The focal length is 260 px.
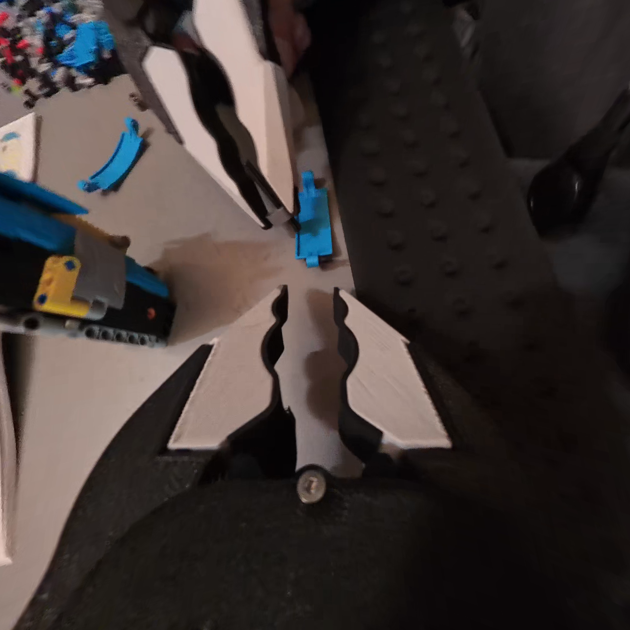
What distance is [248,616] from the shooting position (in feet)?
0.123

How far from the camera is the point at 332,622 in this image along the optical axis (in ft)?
0.121

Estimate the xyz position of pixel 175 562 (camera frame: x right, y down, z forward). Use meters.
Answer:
(-0.022, 0.039, 0.042)

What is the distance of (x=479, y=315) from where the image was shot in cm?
13.1

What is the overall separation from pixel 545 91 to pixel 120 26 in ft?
0.726

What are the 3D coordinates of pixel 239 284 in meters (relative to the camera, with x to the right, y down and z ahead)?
(-0.052, -0.021, 0.181)

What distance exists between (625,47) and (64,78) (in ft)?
1.381

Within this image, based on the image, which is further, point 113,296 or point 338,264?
point 338,264

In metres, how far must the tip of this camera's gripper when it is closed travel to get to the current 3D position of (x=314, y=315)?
0.021

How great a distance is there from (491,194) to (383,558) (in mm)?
169

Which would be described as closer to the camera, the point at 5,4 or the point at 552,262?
the point at 552,262

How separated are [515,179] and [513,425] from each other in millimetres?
128

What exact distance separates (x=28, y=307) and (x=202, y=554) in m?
0.121

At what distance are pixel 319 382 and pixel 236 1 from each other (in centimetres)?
18.0

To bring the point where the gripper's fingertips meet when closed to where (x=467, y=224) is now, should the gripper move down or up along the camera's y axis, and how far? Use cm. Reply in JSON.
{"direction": "up", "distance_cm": 3.4}

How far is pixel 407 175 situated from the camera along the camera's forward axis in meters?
0.155

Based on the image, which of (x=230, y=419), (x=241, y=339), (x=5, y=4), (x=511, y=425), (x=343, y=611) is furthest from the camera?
(x=5, y=4)

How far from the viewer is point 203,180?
20.7 cm

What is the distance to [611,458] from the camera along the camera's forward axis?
109 mm

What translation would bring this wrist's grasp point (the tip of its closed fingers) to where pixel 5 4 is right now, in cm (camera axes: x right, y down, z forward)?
(-37.2, -35.9, 16.5)

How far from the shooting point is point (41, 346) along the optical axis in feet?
0.649

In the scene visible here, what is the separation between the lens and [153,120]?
0.231 meters

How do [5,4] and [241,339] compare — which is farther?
[5,4]

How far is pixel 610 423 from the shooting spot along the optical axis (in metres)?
0.112

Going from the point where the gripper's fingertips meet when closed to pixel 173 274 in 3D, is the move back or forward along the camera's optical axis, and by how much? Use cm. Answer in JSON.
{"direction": "forward", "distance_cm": 3.9}

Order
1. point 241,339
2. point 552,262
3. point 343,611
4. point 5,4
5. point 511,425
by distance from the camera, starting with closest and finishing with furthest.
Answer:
point 343,611, point 241,339, point 511,425, point 552,262, point 5,4

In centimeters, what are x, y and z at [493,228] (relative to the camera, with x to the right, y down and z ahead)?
(9.4, -4.5, 14.0)
